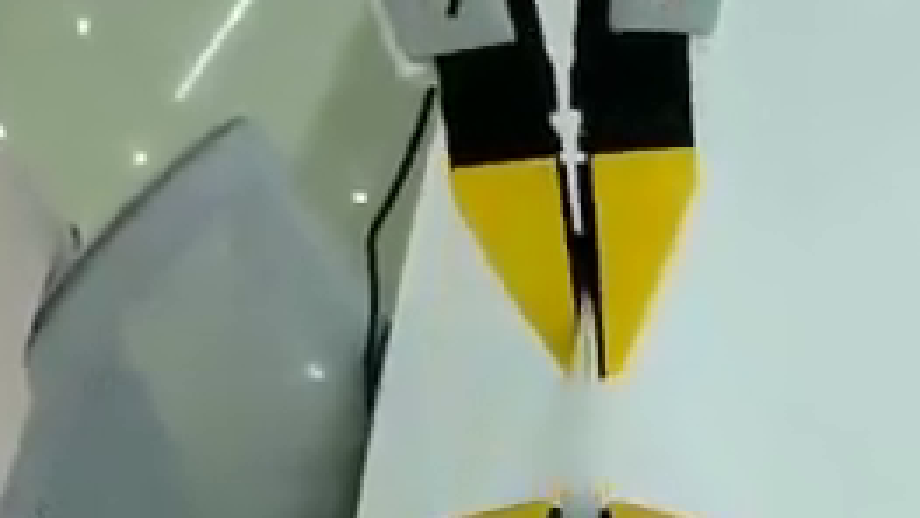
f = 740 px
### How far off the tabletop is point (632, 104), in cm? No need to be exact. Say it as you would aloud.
twenty-nine centimetres

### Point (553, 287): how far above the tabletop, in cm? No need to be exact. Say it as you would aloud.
twenty-six centimetres

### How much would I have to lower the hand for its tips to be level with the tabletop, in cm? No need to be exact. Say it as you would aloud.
twenty-five centimetres

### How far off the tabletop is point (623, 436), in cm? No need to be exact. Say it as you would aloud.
zero centimetres

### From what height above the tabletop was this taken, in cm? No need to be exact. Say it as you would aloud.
thirty-seven centimetres

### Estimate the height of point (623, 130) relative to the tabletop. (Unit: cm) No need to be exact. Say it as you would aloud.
twenty-nine centimetres

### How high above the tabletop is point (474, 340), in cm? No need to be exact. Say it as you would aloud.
zero centimetres

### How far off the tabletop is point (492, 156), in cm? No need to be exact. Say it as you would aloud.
twenty-eight centimetres

